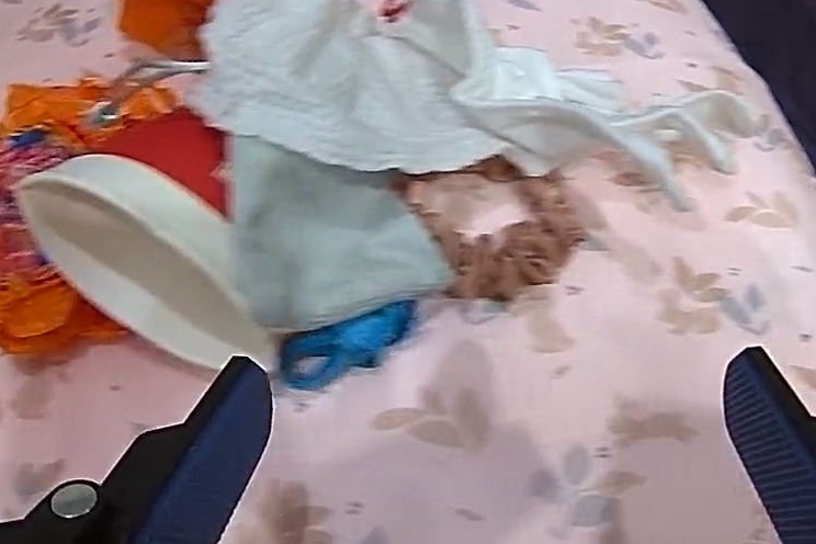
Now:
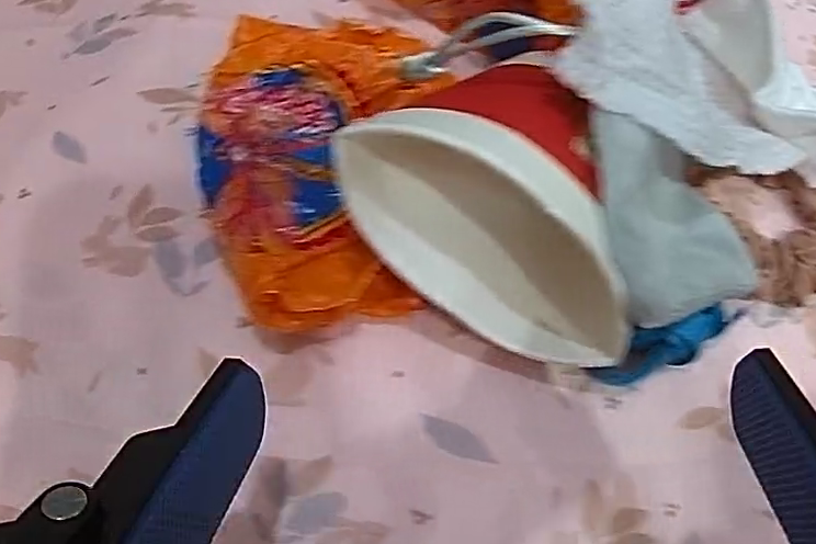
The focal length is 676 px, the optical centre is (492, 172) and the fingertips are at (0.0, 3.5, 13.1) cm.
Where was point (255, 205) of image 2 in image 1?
[8, 251]
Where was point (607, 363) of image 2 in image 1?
[275, 370]
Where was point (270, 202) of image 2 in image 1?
[20, 247]
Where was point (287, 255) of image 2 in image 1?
[21, 290]
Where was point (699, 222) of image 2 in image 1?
[389, 226]
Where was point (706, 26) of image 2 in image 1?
[420, 30]
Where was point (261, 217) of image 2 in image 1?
[11, 261]
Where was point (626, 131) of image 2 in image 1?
[257, 151]
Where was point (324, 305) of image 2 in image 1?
[40, 330]
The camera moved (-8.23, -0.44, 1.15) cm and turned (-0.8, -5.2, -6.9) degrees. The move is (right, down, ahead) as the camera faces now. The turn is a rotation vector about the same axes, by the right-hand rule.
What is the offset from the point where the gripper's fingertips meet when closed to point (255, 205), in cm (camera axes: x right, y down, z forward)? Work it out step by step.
In image 1: (8, 251)
Lens distortion: too large to triangulate
Depth ~ 18.9 cm
Right of the camera ~ -6.9 cm
Down from the camera ~ 1.0 cm
From the fingertips = (right, down, depth) - fingertips = (-6.9, 1.0, 18.9) - (0.0, 3.5, 13.1) = (-6.9, -2.5, 5.8) cm
Would the fingertips close on that exact spot? no
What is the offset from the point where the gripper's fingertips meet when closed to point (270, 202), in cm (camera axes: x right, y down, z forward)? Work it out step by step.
In image 1: (20, 247)
Lens distortion: too large to triangulate
Depth ~ 19.1 cm
Right of the camera ~ -6.5 cm
Down from the camera ~ 0.9 cm
From the fingertips = (right, down, depth) - fingertips = (-6.5, 0.9, 19.1) - (0.0, 3.5, 13.1) = (-6.5, -2.6, 6.0) cm
Would the fingertips close on that exact spot? no
